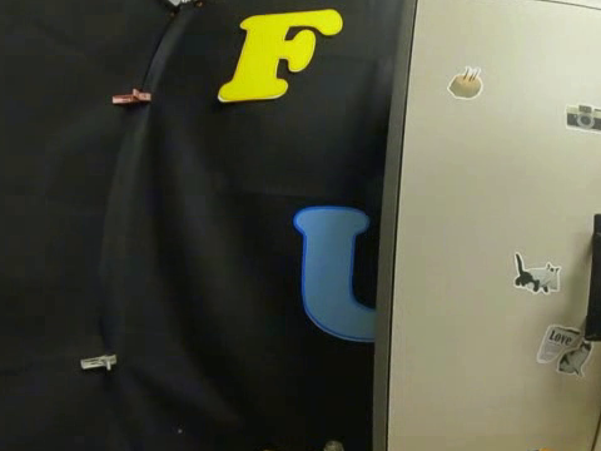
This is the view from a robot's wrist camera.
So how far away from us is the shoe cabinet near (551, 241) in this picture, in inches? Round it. around 14 inches
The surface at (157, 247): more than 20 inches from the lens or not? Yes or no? yes
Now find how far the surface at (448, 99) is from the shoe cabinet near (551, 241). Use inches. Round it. around 8 inches
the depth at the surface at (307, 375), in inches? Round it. around 33 inches
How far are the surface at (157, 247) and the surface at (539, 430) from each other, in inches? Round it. around 35 inches
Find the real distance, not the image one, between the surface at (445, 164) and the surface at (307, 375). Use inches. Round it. around 26 inches
